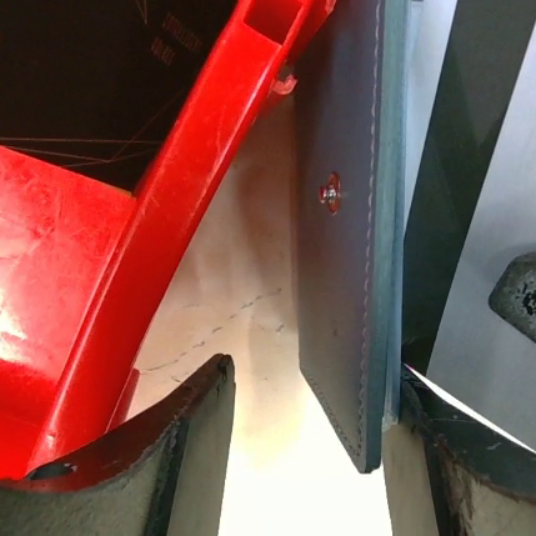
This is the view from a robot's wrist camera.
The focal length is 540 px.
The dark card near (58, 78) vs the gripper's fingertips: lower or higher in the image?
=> Higher.
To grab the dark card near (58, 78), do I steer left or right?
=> Left.
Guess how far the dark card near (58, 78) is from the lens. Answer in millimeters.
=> 99 millimetres.
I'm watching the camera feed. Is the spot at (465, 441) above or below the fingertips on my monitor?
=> Below.
